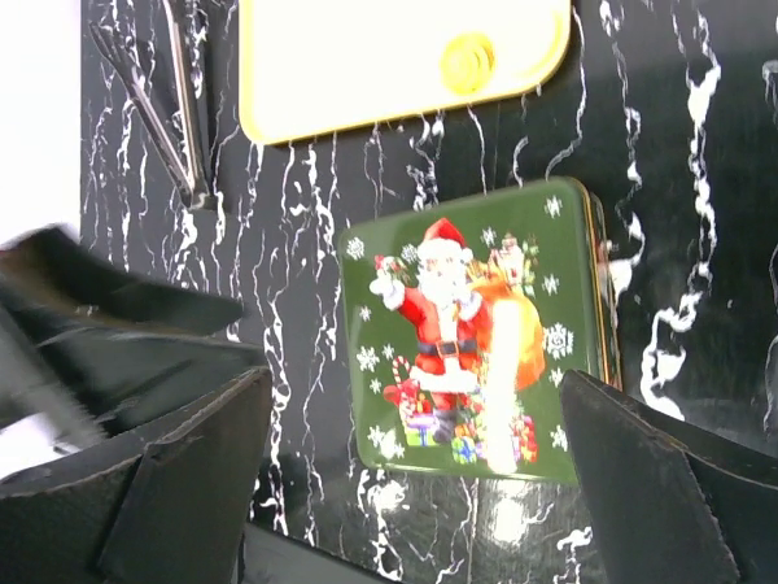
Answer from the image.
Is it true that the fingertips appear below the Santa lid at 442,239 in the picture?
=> Yes.
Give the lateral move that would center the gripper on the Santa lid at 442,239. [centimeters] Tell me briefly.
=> Roughly 1.6 cm right.
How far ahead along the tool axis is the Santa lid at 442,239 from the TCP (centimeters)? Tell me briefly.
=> It's 15.4 cm.
